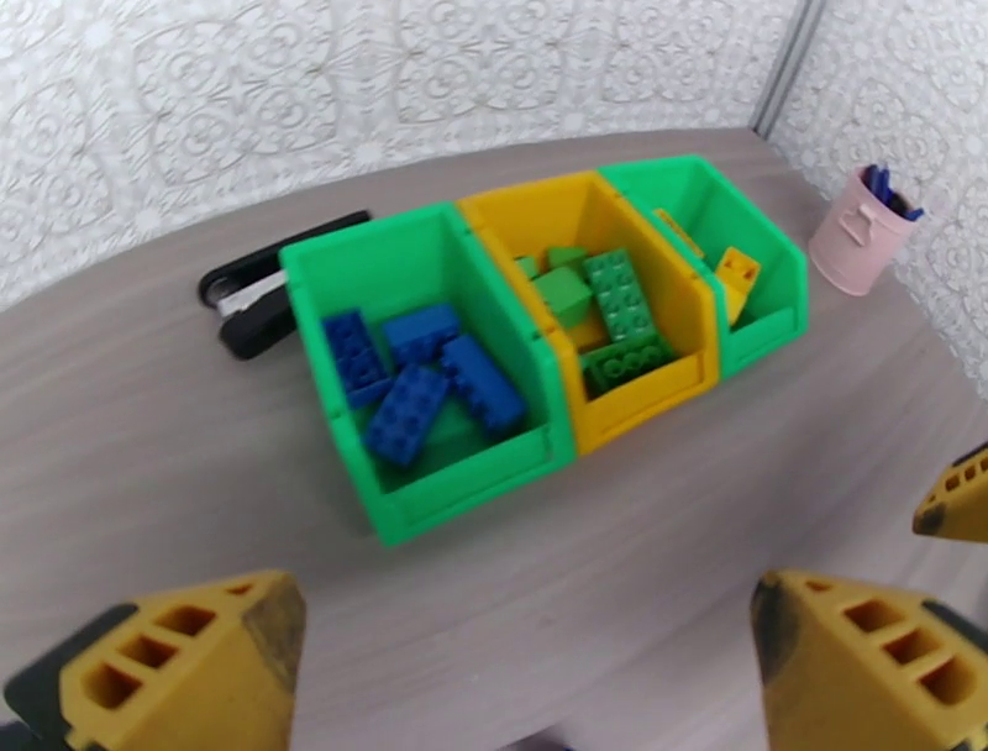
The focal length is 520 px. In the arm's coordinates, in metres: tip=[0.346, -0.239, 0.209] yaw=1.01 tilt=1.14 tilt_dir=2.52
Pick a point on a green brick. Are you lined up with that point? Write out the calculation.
Green brick: pixel (611, 277)
Spot straight below the gripper: (467, 664)
Gap right in the picture ≈ 0.086 m
Gap up in the picture ≈ 0.252 m
Picture right, in the arm's axes = (cos(yaw), sin(yaw)) = (cos(1.01), sin(1.01)) = (0.532, 0.847)
Picture up, in the arm's axes = (-sin(yaw), cos(yaw)) = (-0.847, 0.532)
Move = gap right × picture right + gap up × picture up = 0.086 × (0.532, 0.847) + 0.252 × (-0.847, 0.532) = (-0.168, 0.207) m
Goal = tip + move = (0.346, -0.239) + (-0.168, 0.207) = (0.178, -0.032) m
Length of the move = √((-0.168)² + 0.207²) = 0.267 m
Lined up (within 0.02 m)? 0.267 ≥ 0.02, so no
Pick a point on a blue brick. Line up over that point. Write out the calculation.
Blue brick: pixel (395, 434)
Spot straight below the gripper: (467, 664)
Gap right in the picture ≈ -0.049 m
Gap up in the picture ≈ 0.130 m
Picture right, in the arm's axes = (cos(yaw), sin(yaw)) = (cos(1.01), sin(1.01)) = (0.532, 0.847)
Picture up, in the arm's axes = (-sin(yaw), cos(yaw)) = (-0.847, 0.532)
Move = gap right × picture right + gap up × picture up = -0.049 × (0.532, 0.847) + 0.130 × (-0.847, 0.532) = (-0.136, 0.028) m
Goal = tip + move = (0.346, -0.239) + (-0.136, 0.028) = (0.210, -0.211) m
Length of the move = √((-0.136)² + 0.028²) = 0.139 m
Lined up before moving (within 0.02 m)? 0.139 ≥ 0.02, so no
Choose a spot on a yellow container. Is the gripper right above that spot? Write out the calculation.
Yellow container: pixel (571, 209)
Spot straight below the gripper: (467, 664)
Gap right in the picture ≈ 0.058 m
Gap up in the picture ≈ 0.313 m
Picture right, in the arm's axes = (cos(yaw), sin(yaw)) = (cos(1.01), sin(1.01)) = (0.532, 0.847)
Picture up, in the arm's axes = (-sin(yaw), cos(yaw)) = (-0.847, 0.532)
Move = gap right × picture right + gap up × picture up = 0.058 × (0.532, 0.847) + 0.313 × (-0.847, 0.532) = (-0.234, 0.216) m
Goal = tip + move = (0.346, -0.239) + (-0.234, 0.216) = (0.112, -0.023) m
Length of the move = √((-0.234)² + 0.216²) = 0.318 m
Lined up (within 0.02 m)? 0.318 ≥ 0.02, so no
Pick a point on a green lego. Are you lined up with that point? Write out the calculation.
Green lego: pixel (561, 288)
Spot straight below the gripper: (467, 664)
Gap right in the picture ≈ 0.051 m
Gap up in the picture ≈ 0.244 m
Picture right, in the arm's axes = (cos(yaw), sin(yaw)) = (cos(1.01), sin(1.01)) = (0.532, 0.847)
Picture up, in the arm's axes = (-sin(yaw), cos(yaw)) = (-0.847, 0.532)
Move = gap right × picture right + gap up × picture up = 0.051 × (0.532, 0.847) + 0.244 × (-0.847, 0.532) = (-0.180, 0.173) m
Goal = tip + move = (0.346, -0.239) + (-0.180, 0.173) = (0.166, -0.066) m
Length of the move = √((-0.180)² + 0.173²) = 0.250 m
Lined up (within 0.02 m)? 0.250 ≥ 0.02, so no
